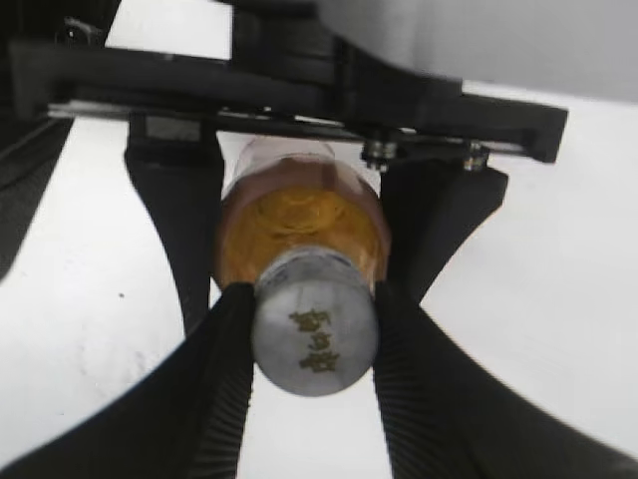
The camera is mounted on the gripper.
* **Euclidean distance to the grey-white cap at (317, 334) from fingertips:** 1.4 cm
